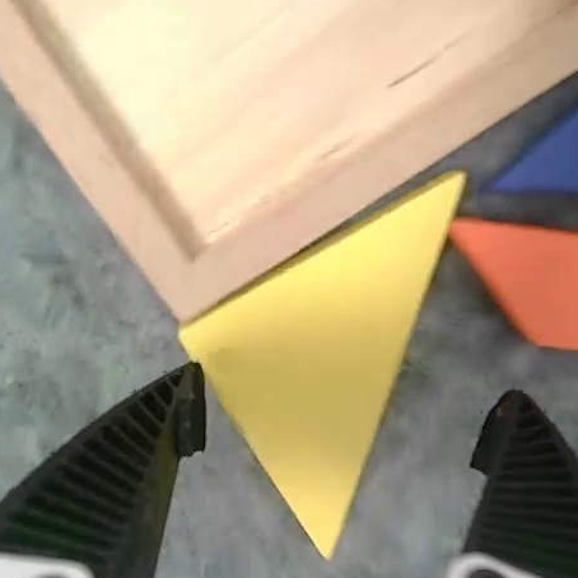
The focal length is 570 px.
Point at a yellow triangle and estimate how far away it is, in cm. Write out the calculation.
Position in the image: (334, 355)
Edge pixels: (220, 302), (400, 367)
Size in the image = √((400 − 220)² + (367 − 302)²) = 191 px
Physical size ≈ 4.5 cm
Depth = focal length × physical size / size in the image = 570 × 4.5 / 191 = 13.4 cm
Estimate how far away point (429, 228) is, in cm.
12.5
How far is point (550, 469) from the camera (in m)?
0.094
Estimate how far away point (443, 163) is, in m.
0.129
